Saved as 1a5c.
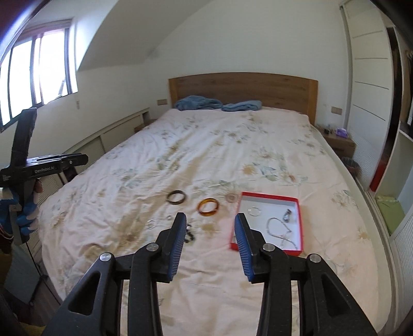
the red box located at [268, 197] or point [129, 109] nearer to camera the red box located at [268, 197]
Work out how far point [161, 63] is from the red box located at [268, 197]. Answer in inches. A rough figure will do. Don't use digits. eighty-seven inches
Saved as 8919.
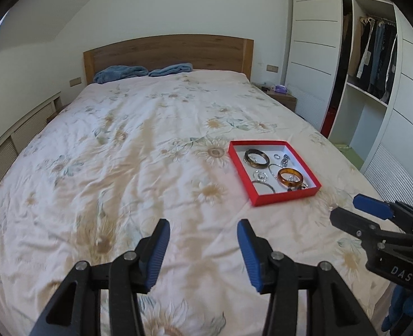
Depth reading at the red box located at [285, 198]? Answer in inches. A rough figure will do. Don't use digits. fourteen inches
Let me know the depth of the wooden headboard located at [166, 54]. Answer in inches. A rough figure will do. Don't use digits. fifty-eight inches
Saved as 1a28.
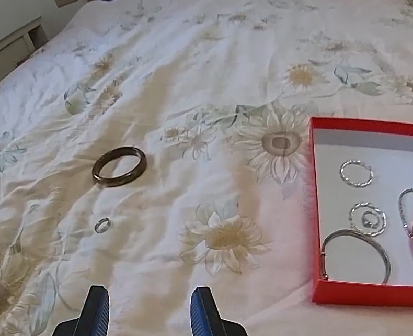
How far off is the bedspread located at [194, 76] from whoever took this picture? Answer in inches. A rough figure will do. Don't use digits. twenty-three inches
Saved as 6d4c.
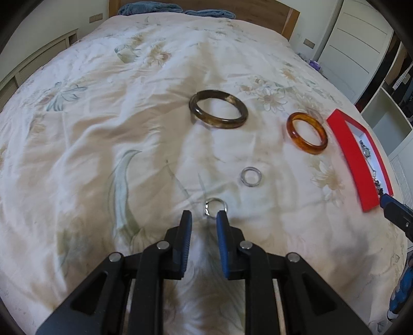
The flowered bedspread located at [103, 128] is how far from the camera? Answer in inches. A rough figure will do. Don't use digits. five inches
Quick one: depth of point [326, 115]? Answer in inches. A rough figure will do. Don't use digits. ten inches
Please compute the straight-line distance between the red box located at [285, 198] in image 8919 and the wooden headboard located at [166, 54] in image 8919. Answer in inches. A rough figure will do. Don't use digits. seventy inches
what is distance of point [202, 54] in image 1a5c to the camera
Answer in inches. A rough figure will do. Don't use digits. sixty-one inches
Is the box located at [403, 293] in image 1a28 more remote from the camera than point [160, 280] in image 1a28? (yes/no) no
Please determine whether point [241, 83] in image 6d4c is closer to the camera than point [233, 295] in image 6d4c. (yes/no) no
